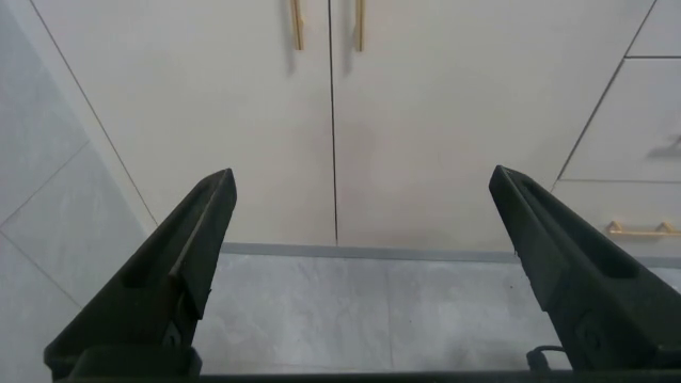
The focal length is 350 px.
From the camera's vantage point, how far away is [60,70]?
1.713ft

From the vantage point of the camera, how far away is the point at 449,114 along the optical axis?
547mm

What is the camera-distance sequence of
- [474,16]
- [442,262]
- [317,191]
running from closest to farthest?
[474,16], [317,191], [442,262]

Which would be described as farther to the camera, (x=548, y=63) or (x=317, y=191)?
(x=317, y=191)

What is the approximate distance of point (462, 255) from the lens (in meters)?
0.854

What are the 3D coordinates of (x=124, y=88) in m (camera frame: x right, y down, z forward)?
(-0.336, -0.160, 0.534)

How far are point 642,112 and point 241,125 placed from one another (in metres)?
0.629

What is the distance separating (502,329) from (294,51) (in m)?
0.696

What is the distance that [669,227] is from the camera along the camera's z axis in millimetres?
701

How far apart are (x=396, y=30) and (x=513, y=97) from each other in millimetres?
209

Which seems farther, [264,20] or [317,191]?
[317,191]

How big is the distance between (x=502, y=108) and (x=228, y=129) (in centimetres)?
43.8

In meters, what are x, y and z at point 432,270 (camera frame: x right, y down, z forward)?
(0.225, 0.196, 0.862)

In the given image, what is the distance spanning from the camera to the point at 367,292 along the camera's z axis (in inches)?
32.22

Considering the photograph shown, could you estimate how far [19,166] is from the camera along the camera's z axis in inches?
19.79

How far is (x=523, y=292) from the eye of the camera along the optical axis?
2.675 ft

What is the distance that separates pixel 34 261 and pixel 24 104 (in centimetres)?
24.0

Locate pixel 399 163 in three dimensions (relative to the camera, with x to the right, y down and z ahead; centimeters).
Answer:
(10.1, -4.8, 61.5)

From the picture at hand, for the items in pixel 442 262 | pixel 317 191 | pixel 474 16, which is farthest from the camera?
pixel 442 262

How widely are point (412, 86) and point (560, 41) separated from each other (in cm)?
20.2

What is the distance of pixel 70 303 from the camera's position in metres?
0.595

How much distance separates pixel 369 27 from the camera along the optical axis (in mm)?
464

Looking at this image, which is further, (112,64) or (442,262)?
(442,262)
